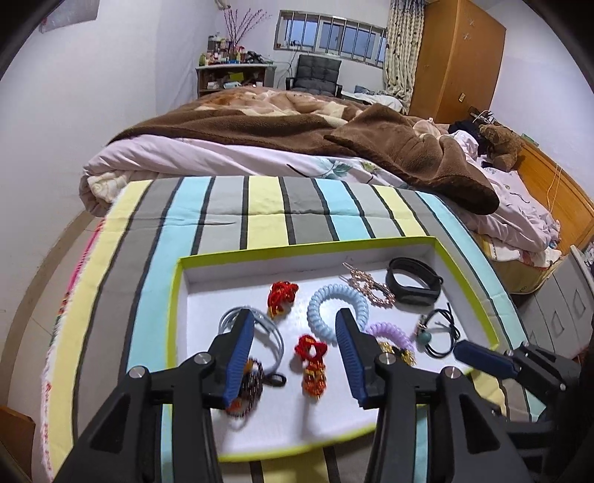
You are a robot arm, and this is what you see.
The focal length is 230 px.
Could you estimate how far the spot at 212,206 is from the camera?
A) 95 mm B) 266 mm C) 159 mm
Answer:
B) 266 mm
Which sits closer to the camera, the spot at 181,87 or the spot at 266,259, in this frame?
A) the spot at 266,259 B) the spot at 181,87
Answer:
A) the spot at 266,259
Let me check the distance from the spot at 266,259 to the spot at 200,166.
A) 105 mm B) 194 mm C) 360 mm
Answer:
C) 360 mm
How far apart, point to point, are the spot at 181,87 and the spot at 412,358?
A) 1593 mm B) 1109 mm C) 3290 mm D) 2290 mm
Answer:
D) 2290 mm
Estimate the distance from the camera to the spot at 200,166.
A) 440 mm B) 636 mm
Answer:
A) 440 mm
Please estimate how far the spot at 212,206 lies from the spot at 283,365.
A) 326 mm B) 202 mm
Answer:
B) 202 mm
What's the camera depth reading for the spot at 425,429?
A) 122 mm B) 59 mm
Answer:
A) 122 mm
